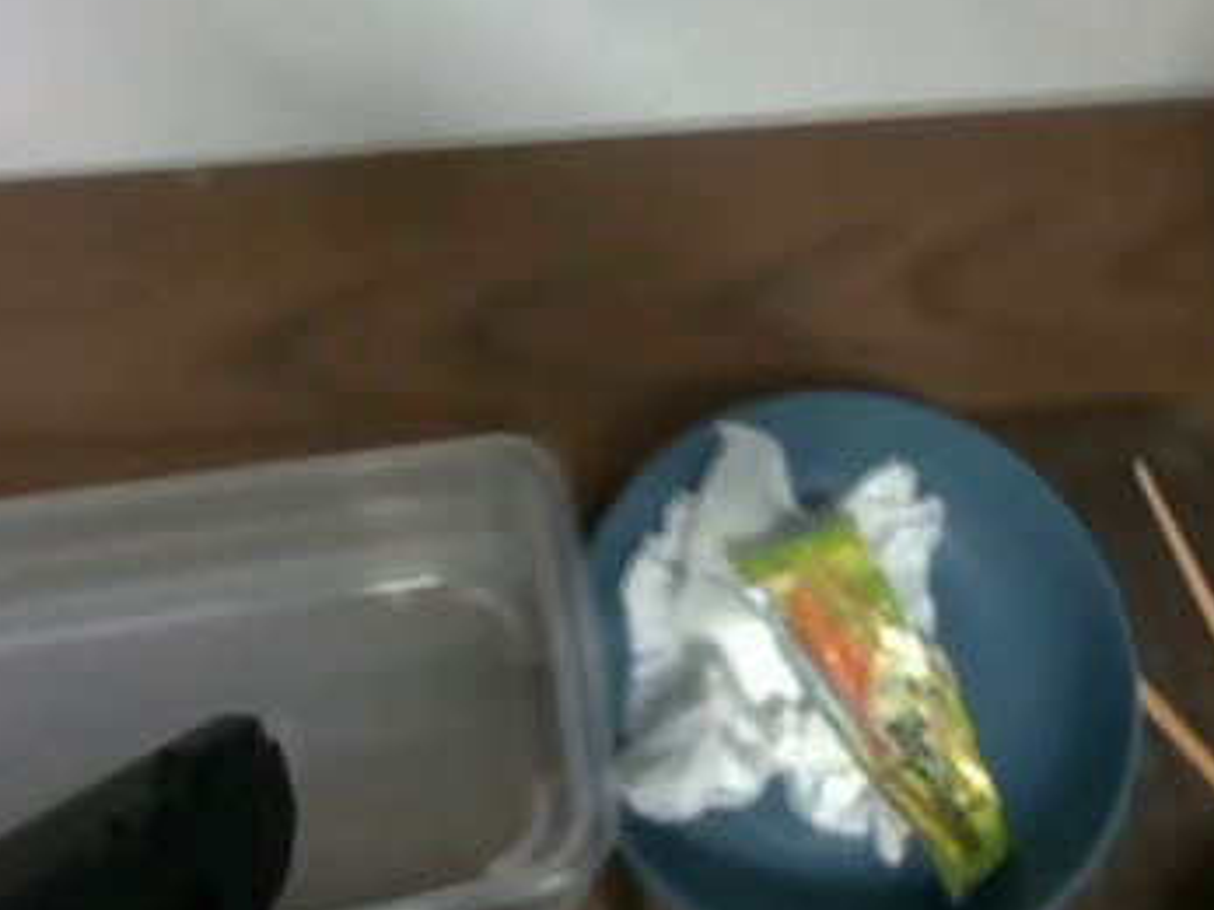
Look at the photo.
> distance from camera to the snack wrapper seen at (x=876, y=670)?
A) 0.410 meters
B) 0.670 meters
A
